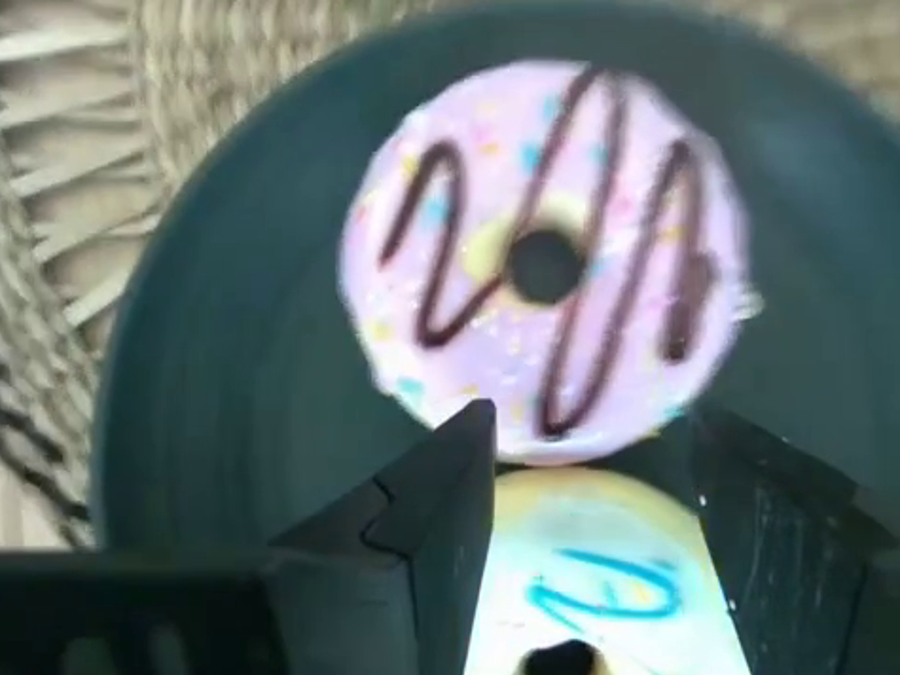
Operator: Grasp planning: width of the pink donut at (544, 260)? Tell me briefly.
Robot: Something like 8.1 cm.
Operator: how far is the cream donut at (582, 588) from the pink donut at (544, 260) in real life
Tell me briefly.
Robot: Around 6.5 cm, point to point.
